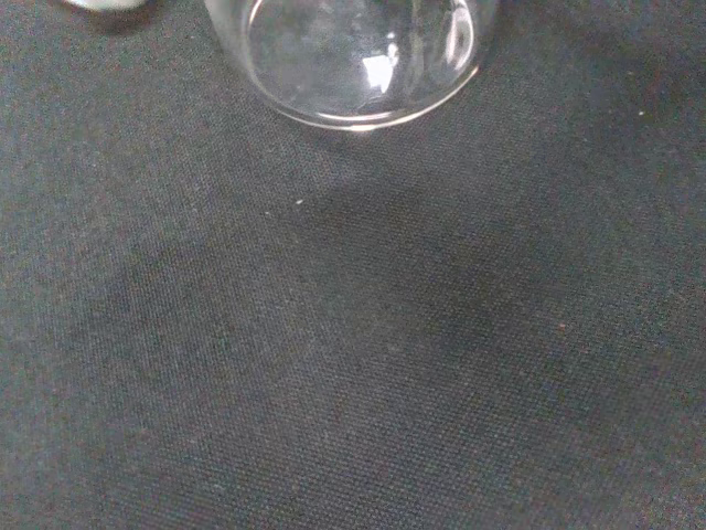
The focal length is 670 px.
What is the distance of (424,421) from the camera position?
14.1 centimetres

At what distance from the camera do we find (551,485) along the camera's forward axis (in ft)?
0.44

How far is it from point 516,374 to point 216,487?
0.07 metres

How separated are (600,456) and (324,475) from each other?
5.5cm

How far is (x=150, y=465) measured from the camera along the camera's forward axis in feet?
0.47

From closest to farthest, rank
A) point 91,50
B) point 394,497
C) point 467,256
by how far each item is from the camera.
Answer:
point 394,497 → point 467,256 → point 91,50

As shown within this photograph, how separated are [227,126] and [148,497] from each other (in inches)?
3.70

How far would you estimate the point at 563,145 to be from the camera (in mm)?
168

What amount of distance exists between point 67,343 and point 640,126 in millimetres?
147

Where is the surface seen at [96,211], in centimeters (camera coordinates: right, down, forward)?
(-6.6, -1.4, 17.2)

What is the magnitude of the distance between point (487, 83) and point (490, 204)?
0.04 metres

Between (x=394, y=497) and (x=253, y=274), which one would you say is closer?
(x=394, y=497)

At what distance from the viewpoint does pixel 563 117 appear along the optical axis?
0.17 m

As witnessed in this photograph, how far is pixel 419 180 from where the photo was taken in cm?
16.7

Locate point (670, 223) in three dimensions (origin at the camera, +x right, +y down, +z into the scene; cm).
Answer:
(7.2, -1.0, 15.6)

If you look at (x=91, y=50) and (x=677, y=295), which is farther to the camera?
(x=91, y=50)

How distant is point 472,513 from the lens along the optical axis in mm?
133

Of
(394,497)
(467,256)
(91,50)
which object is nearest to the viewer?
(394,497)

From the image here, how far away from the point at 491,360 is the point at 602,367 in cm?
2.3

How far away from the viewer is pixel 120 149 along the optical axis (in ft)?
0.59

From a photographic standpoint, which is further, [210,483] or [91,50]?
[91,50]

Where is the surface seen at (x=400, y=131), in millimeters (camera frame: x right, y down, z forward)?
(12, -35, 173)

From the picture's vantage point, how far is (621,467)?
0.13m
